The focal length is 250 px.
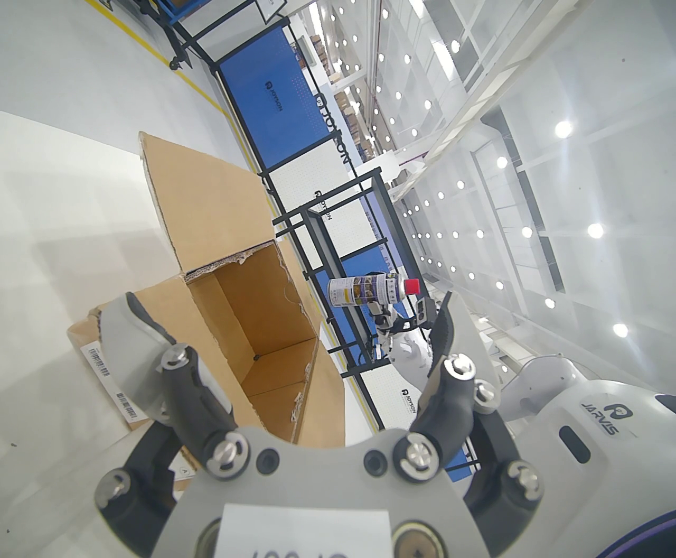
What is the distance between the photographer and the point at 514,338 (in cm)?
530.2

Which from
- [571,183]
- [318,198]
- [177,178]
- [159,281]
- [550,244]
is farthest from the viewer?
[550,244]

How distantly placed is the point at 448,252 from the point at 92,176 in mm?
7066

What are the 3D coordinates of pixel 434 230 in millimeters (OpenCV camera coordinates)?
(2844, -1367, 6412)

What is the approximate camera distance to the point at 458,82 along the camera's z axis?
3968 mm

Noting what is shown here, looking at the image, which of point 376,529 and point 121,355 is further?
point 121,355

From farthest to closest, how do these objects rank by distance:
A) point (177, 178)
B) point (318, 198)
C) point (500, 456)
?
1. point (318, 198)
2. point (177, 178)
3. point (500, 456)

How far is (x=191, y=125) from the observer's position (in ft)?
6.989

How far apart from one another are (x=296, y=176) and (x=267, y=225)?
3030mm

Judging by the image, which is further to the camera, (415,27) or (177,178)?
(415,27)

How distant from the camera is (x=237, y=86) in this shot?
3132mm

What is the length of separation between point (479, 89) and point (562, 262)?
10.307 ft

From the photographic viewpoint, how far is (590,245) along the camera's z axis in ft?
11.833

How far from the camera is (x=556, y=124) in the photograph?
131.87 inches

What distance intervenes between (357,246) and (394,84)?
14.526ft

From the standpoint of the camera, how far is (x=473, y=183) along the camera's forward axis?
16.275 ft

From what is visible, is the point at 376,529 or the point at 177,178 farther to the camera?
the point at 177,178

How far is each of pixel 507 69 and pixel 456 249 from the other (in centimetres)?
382.4

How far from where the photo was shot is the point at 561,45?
2.843 metres

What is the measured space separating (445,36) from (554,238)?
12.275ft

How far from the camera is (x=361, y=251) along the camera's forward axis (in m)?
3.186

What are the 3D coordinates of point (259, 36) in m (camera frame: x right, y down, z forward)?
(-0.784, -3.055, 2.941)

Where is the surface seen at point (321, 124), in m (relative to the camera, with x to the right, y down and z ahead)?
(-0.021, -1.929, 3.028)
